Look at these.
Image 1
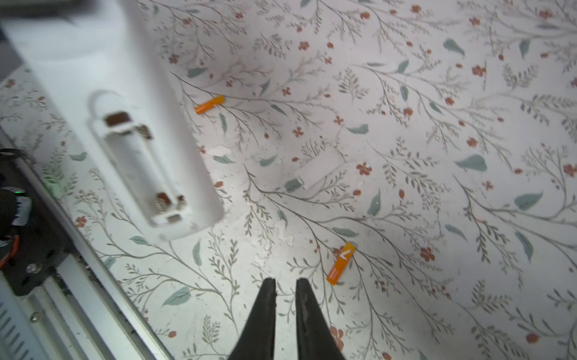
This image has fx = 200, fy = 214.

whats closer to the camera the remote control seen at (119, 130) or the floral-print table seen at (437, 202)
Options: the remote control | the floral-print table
the remote control
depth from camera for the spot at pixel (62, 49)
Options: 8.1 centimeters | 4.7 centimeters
8.1 centimeters
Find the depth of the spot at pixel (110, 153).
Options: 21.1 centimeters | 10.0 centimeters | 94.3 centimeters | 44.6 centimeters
10.0 centimeters
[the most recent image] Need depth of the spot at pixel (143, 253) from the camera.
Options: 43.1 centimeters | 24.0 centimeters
24.0 centimeters
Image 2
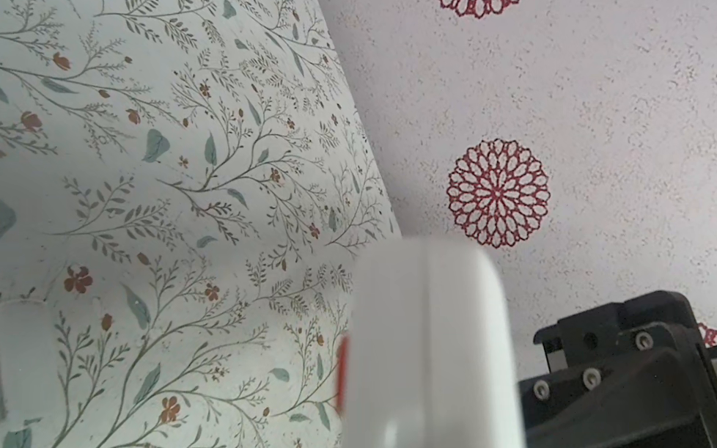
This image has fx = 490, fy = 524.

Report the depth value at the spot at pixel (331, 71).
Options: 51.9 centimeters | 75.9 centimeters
75.9 centimeters
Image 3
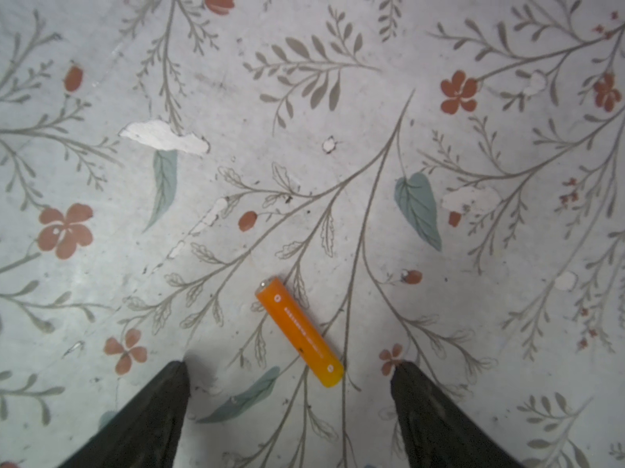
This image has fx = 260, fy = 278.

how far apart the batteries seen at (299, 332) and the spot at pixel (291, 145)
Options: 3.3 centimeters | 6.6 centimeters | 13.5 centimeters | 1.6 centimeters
6.6 centimeters
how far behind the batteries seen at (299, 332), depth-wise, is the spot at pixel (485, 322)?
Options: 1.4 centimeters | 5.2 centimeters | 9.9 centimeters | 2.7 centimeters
2.7 centimeters
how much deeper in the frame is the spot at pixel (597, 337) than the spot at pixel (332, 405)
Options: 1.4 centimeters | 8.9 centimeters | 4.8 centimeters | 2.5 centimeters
2.5 centimeters
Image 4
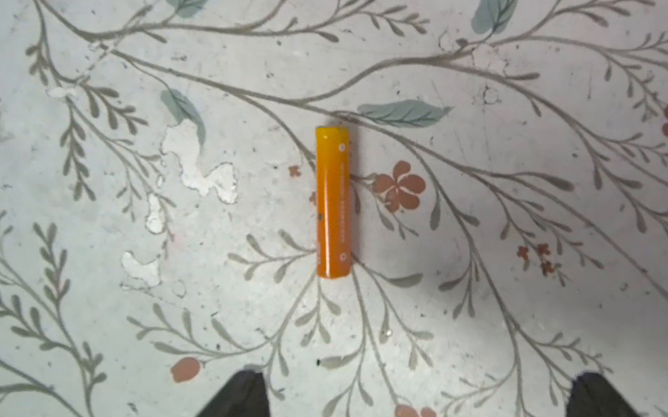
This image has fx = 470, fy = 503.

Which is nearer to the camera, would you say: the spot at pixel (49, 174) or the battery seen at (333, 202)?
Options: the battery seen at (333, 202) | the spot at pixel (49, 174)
the battery seen at (333, 202)
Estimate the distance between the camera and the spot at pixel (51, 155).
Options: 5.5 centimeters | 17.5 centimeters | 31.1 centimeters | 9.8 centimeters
17.5 centimeters
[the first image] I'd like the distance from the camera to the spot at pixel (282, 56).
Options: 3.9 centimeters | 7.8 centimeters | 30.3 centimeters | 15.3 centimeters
30.3 centimeters
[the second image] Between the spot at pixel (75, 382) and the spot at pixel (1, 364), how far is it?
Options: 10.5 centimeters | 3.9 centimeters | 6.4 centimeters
3.9 centimeters
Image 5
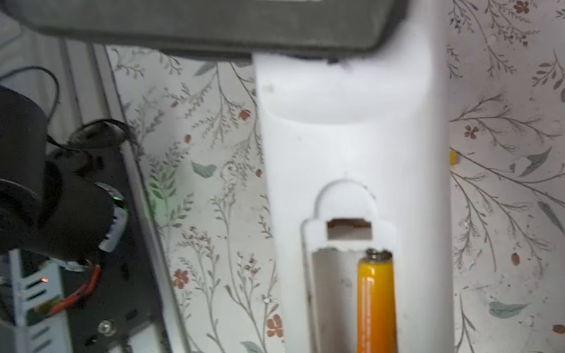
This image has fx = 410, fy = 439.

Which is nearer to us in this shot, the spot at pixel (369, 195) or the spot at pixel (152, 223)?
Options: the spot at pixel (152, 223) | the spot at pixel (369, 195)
the spot at pixel (369, 195)
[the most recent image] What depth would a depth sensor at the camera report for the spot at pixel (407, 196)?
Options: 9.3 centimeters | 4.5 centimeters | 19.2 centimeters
9.3 centimeters
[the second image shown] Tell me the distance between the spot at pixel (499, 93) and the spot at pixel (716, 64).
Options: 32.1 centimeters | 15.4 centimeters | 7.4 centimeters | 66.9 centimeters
32.1 centimeters
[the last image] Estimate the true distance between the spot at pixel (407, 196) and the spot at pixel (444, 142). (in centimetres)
1.5 centimeters
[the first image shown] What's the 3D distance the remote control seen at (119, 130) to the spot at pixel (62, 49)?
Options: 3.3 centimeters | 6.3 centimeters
3.3 centimeters
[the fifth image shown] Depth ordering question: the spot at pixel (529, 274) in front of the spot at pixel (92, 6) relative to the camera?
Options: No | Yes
No
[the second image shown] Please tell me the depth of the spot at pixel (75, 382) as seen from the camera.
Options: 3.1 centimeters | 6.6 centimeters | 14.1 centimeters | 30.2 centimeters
30.2 centimeters
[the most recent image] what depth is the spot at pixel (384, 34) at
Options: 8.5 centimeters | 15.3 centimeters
8.5 centimeters
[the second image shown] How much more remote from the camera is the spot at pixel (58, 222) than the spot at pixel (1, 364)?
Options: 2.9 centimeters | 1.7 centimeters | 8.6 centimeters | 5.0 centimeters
5.0 centimeters
